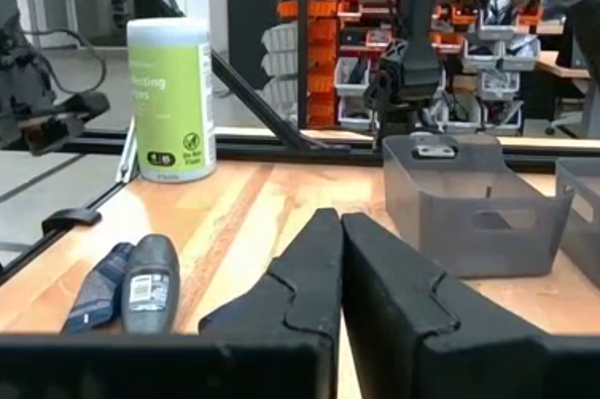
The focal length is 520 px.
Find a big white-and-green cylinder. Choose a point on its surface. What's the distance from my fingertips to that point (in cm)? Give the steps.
Where the fingertips would meet: pixel (334, 230), depth ≈ 10.9 cm
Big white-and-green cylinder: pixel (167, 42), depth ≈ 63.9 cm
Forward = object depth - fingertip depth = 63.9 - 10.9 = 53.0 cm
Right of the fingertips ≈ -15.5 cm
Down from the fingertips ≈ -14.2 cm
Straight-line distance = √(forward² + right² + down²) = √(53.0² + (-15.5)² + (-14.2)²) = 57.0 cm
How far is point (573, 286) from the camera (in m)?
0.449
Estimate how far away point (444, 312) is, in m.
0.063
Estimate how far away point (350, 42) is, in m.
2.406
